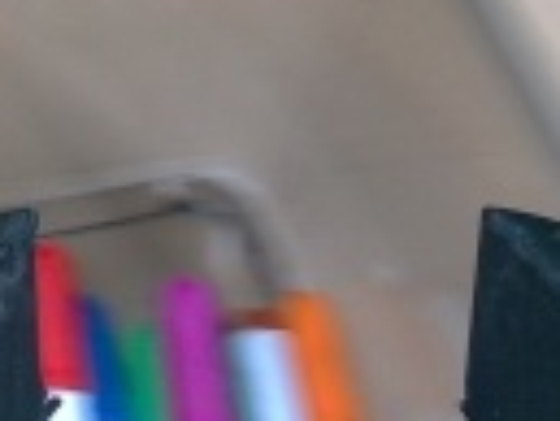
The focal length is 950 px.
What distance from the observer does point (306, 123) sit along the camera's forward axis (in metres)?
0.29

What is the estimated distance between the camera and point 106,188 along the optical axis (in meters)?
0.32

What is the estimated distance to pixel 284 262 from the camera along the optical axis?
1.033 ft

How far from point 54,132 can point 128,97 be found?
2.6 cm

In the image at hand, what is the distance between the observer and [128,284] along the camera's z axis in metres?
0.30

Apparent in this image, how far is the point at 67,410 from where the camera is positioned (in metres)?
0.24

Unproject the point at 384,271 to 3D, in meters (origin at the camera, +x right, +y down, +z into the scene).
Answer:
(0.029, 0.017, 0.273)

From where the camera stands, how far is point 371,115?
10.26 inches

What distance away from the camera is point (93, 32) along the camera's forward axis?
0.865 feet

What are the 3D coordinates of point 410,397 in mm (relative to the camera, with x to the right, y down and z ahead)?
(38, 56, 286)

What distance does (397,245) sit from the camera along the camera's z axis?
0.26 metres

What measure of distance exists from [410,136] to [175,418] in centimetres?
9.6

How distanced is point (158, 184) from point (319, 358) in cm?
8.5

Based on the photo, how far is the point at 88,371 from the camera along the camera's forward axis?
0.25 m

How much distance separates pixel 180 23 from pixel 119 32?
1.8cm

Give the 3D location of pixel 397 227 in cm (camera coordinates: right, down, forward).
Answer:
(3.1, 0.5, 26.0)
